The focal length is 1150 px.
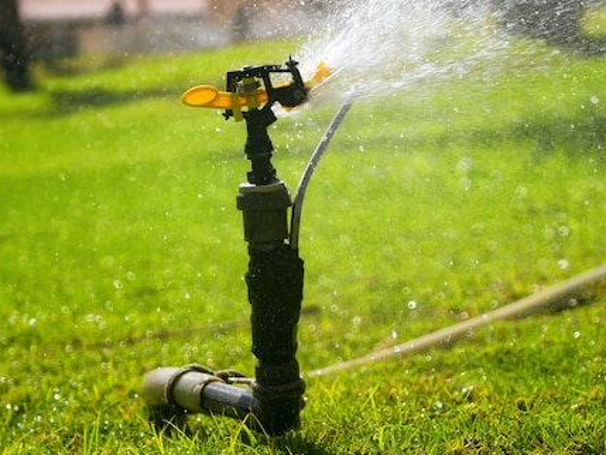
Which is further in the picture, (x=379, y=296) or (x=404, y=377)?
(x=379, y=296)

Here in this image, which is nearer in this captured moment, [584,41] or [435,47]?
[435,47]

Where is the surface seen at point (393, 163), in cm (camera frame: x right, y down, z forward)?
(61, -43, 779)

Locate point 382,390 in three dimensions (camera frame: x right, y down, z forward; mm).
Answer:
(243, 501, 3541)

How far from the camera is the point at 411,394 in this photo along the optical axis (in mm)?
3446

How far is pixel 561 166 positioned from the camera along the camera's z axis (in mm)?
7287

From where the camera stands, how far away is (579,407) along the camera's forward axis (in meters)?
3.18

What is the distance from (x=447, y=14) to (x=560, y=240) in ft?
6.62

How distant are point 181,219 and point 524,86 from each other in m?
3.03

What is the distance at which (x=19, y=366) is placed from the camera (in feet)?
14.2

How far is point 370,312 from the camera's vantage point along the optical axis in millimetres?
4665

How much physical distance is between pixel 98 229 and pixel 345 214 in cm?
167

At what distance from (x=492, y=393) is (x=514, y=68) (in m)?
2.24

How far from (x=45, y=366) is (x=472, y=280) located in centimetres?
186

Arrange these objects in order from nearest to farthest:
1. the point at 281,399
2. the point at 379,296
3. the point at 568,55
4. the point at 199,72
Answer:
the point at 281,399 < the point at 379,296 < the point at 568,55 < the point at 199,72

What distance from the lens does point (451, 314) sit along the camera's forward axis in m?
4.52

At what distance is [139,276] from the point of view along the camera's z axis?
5.75m

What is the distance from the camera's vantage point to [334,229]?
6.19 m

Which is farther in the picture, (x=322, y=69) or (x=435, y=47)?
(x=435, y=47)

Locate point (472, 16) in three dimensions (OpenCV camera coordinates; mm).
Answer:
(590, -735, 4003)

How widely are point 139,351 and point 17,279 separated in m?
1.82

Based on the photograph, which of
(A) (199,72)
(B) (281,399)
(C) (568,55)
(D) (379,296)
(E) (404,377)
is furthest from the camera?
(A) (199,72)

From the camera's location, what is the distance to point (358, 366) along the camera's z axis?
12.9 feet
